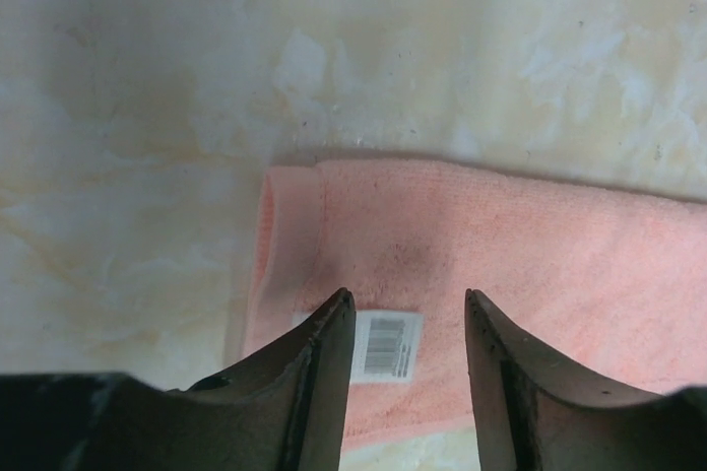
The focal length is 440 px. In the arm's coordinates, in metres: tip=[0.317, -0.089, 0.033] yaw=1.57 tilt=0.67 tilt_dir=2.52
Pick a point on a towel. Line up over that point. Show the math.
Towel: at (672, 289)
Where the gripper would land: (393, 284)
Error right in the picture: about 0.183 m
Error up in the picture: about -0.043 m
Picture right, in the arm's axes = (cos(yaw), sin(yaw)) = (cos(1.57), sin(1.57)) = (0.001, 1.000)
Picture up, in the arm's axes = (-sin(yaw), cos(yaw)) = (-1.000, 0.001)
Move = error right * picture right + error up * picture up = 0.183 * (0.001, 1.000) + (-0.043) * (-1.000, 0.001) = (0.043, 0.183) m
Goal = tip + move = (0.317, -0.089) + (0.043, 0.183) = (0.360, 0.094) m
Length of the move = sqrt(0.043^2 + 0.183^2) = 0.188 m
Lined up to begin with (within 0.02 m)? 0.188 >= 0.02, so no
